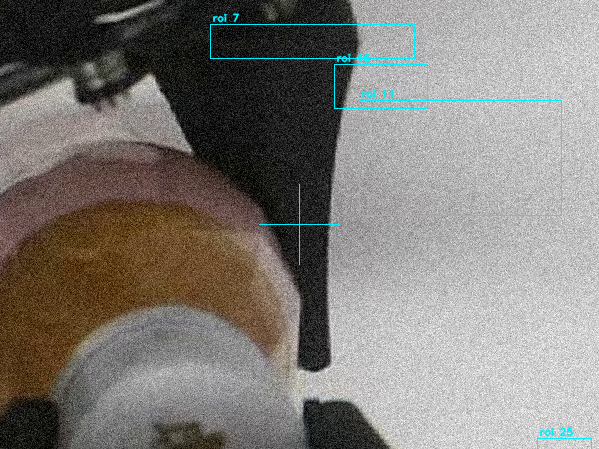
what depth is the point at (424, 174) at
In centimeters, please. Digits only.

34.0

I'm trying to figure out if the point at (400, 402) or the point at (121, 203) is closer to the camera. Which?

point at (121, 203)

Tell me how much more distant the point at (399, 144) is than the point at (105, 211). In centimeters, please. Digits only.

19.0

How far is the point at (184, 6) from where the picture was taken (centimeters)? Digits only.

15.4

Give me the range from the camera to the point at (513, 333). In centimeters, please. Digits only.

35.8

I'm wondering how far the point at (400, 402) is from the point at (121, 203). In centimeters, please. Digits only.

22.4

